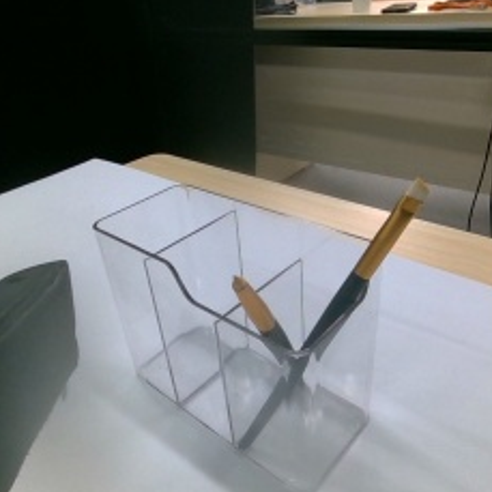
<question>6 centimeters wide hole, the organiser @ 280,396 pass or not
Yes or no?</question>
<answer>no</answer>
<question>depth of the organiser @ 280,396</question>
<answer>approximately 0.177 meters</answer>
